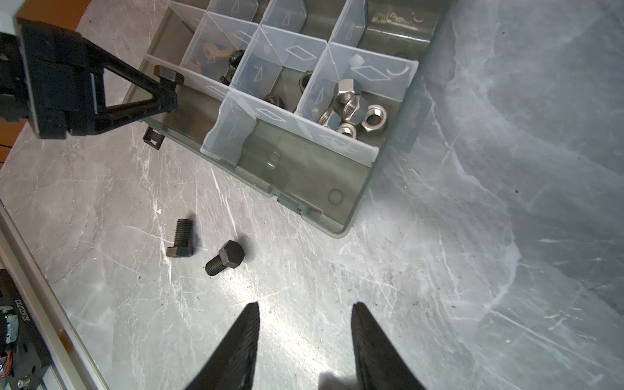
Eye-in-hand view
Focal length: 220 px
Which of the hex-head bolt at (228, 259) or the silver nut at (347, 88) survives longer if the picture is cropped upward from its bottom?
the silver nut

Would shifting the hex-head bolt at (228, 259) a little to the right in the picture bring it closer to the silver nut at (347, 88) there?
yes

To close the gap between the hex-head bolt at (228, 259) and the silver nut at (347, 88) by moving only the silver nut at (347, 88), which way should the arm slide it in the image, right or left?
left

